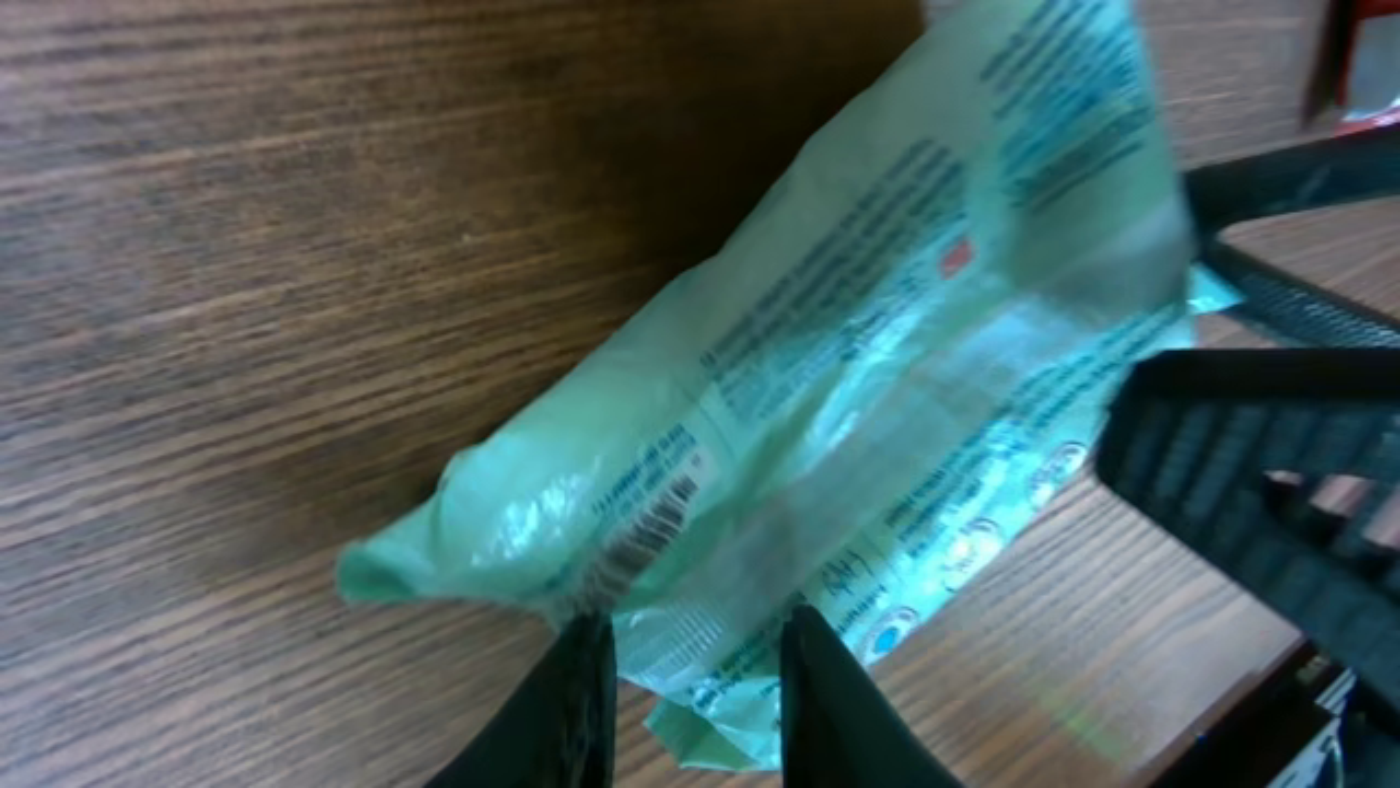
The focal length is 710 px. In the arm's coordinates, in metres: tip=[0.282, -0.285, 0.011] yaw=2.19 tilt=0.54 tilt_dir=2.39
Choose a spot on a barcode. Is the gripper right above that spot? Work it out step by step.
Barcode: at (635, 548)
Going straight down, the gripper lands at: (689, 640)
Error right in the picture ≈ -0.006 m
Error up in the picture ≈ 0.013 m
Picture right, in the arm's axes = (cos(yaw), sin(yaw)) = (cos(2.19), sin(2.19)) = (-0.580, 0.814)
Picture up, in the arm's axes = (-sin(yaw), cos(yaw)) = (-0.814, -0.580)
Move = error right × picture right + error up × picture up = -0.006 × (-0.580, 0.814) + 0.013 × (-0.814, -0.580) = (-0.007, -0.012) m
New position = tip + move = (0.282, -0.285) + (-0.007, -0.012) = (0.275, -0.297) m
Distance to move = √((-0.007)² + (-0.012)²) = 0.014 m
Lined up (within 0.02 m)? 0.014 < 0.02, so yes
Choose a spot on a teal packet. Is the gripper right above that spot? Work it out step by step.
Teal packet: at (823, 425)
Going straight down, the gripper lands at: (689, 640)
Error right in the picture ≈ 0.021 m
Error up in the picture ≈ 0.027 m
Picture right, in the arm's axes = (cos(yaw), sin(yaw)) = (cos(2.19), sin(2.19)) = (-0.580, 0.814)
Picture up, in the arm's axes = (-sin(yaw), cos(yaw)) = (-0.814, -0.580)
Move = error right × picture right + error up × picture up = 0.021 × (-0.580, 0.814) + 0.027 × (-0.814, -0.580) = (-0.034, 0.001) m
New position = tip + move = (0.282, -0.285) + (-0.034, 0.001) = (0.248, -0.284) m
Distance to move = √((-0.034)² + 0.001²) = 0.034 m
Lined up (within 0.02 m)? 0.034 ≥ 0.02, so no
